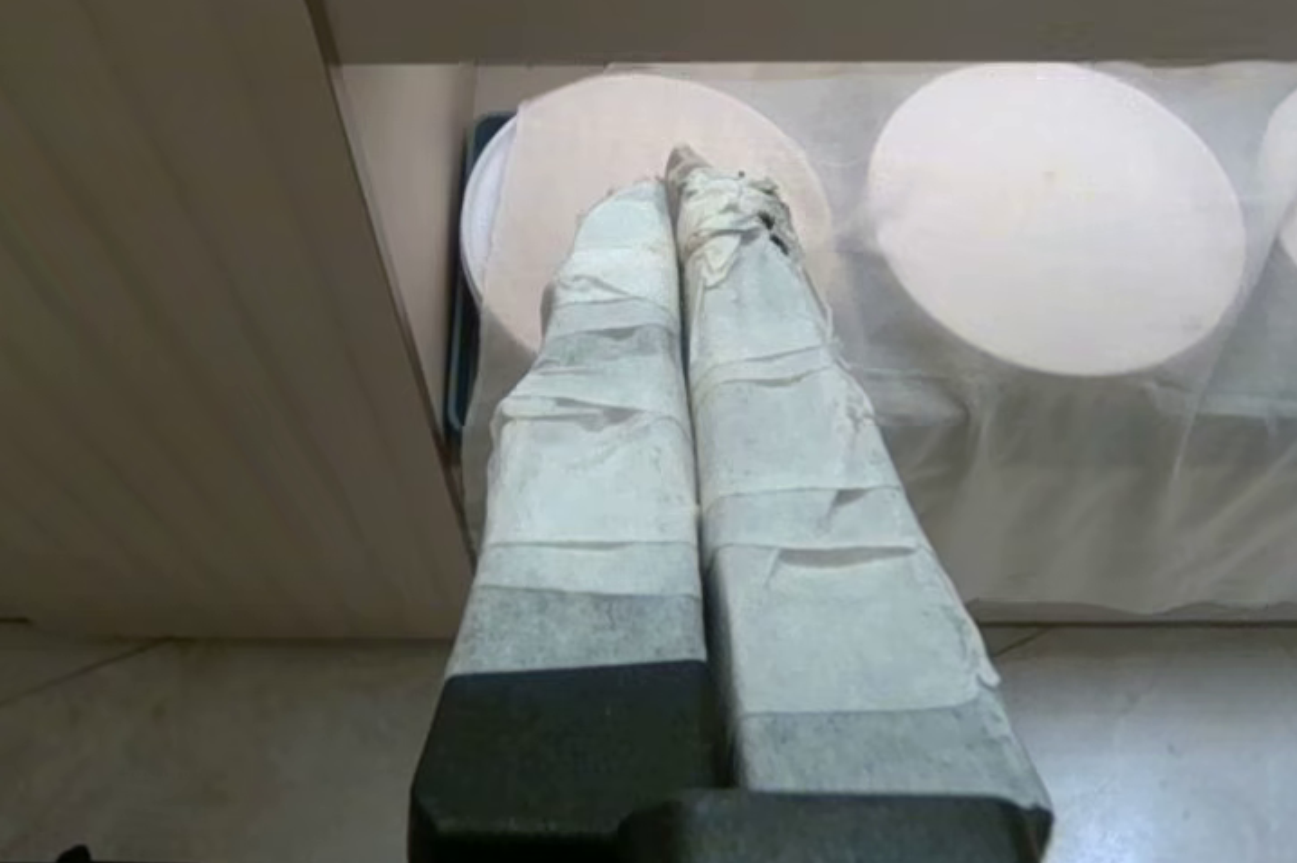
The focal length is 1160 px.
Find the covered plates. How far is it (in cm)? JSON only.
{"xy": [1054, 222], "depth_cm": 75.3}
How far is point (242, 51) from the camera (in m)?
0.391
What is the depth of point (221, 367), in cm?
59.1
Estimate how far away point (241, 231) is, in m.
0.485
